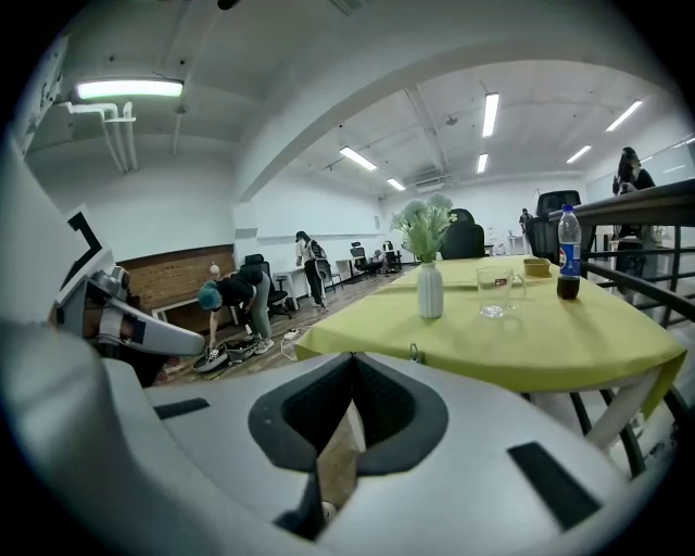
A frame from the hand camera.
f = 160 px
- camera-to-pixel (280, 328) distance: 2.24 metres
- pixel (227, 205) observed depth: 2.37 metres
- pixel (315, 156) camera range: 3.30 metres
